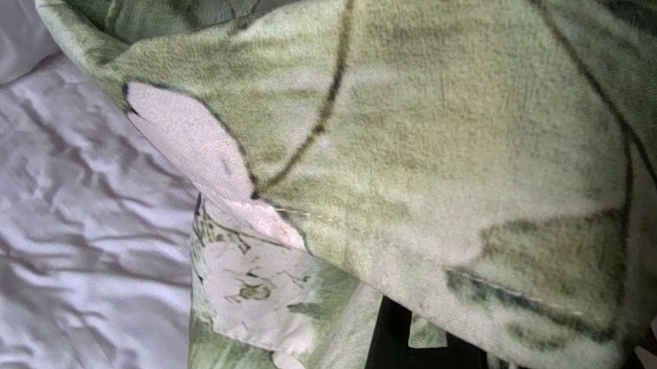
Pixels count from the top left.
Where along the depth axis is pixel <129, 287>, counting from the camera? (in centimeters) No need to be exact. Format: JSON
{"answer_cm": 63}
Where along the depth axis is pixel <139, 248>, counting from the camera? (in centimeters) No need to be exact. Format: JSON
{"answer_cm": 68}
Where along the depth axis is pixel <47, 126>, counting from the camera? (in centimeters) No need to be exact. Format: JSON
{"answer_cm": 82}
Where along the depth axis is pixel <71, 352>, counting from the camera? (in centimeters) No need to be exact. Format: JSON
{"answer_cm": 57}
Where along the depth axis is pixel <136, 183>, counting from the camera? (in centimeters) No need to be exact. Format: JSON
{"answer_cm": 76}
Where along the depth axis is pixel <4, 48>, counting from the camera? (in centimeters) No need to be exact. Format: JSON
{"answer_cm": 86}
